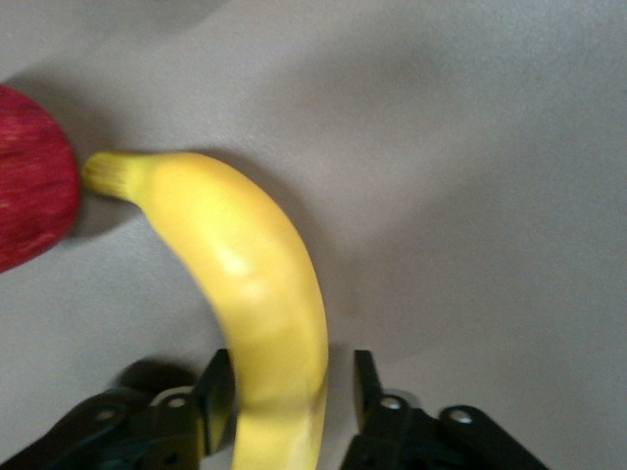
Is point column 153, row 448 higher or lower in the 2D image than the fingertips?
lower

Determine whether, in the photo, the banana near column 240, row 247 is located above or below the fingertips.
above

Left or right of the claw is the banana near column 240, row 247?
left

